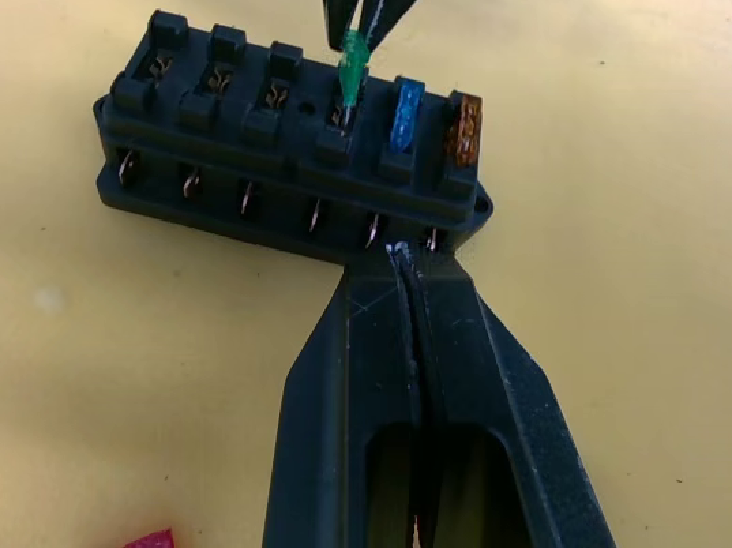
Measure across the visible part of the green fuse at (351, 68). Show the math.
True span ~ 1.8 cm
Edge pixels: (344, 109), (359, 33)
Span in the image = sqrt((359 - 344)**2 + (109 - 33)**2) = 77 px
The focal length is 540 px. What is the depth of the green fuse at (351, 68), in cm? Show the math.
Depth = focal length * true span / span in the image = 540 * 1.8 / 77 = 12.6 cm
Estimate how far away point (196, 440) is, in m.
0.114
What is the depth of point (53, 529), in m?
0.103
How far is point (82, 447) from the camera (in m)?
0.110
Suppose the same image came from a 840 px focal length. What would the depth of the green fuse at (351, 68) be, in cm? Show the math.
Depth = focal length * true span / span in the image = 840 * 1.8 / 77 = 19.6 cm
